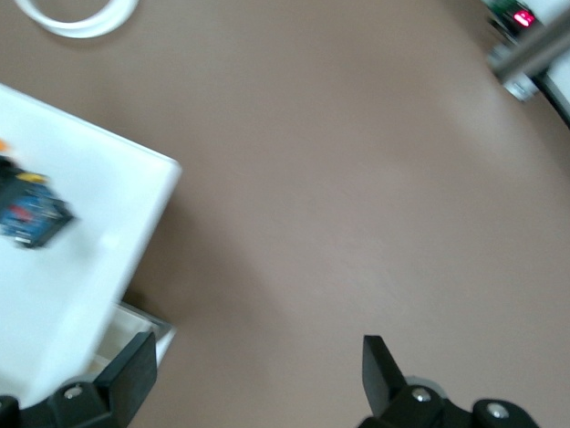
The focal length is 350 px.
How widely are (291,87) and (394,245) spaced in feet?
0.844

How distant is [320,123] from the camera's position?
19.05 inches

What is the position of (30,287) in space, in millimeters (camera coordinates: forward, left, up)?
(260, 189, -54)

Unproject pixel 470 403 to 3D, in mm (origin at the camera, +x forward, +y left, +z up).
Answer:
(459, -244, -250)

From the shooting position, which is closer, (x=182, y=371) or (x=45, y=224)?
(x=45, y=224)

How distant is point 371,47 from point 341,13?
0.216 feet

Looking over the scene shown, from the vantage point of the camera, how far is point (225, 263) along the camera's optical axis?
470mm

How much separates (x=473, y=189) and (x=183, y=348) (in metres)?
0.444

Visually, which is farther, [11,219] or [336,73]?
[336,73]

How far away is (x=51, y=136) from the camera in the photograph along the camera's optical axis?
0.873 feet

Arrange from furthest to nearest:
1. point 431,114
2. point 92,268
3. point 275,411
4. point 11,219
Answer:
1. point 431,114
2. point 275,411
3. point 92,268
4. point 11,219

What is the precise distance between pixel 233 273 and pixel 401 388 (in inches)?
14.70

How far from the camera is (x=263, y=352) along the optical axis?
46.1cm

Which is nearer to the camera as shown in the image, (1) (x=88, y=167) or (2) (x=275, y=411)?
(1) (x=88, y=167)

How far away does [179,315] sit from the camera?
0.464 meters

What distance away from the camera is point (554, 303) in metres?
0.469

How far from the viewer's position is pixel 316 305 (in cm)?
46.6

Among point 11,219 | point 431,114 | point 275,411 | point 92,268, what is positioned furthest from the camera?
point 431,114

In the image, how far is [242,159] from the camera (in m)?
0.479

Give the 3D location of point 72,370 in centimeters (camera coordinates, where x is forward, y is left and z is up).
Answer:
(24.8, 15.1, -11.1)

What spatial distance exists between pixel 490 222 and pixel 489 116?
14.7 centimetres

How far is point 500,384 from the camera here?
0.461 metres

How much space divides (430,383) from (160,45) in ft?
1.927
